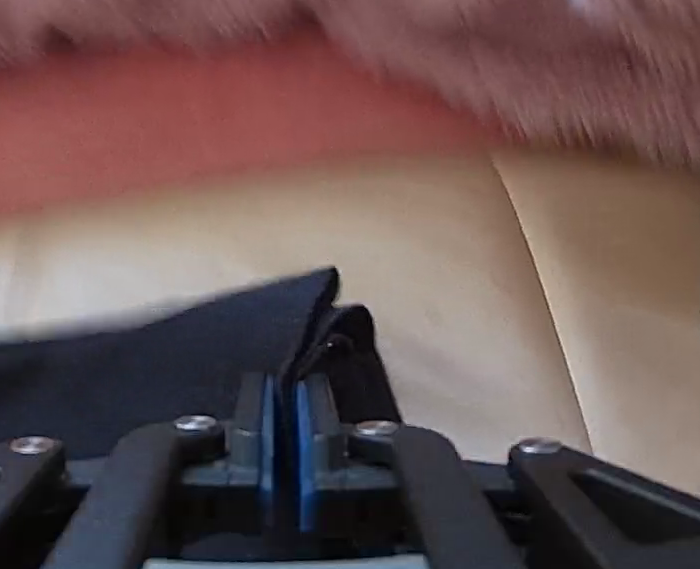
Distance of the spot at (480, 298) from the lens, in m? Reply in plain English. Its depth is about 0.265 m.
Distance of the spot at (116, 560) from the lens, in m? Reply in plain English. 0.064 m, roughly.
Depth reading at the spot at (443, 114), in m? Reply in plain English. Roughly 0.321 m.
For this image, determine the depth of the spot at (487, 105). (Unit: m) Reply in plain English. Close to 0.312 m.
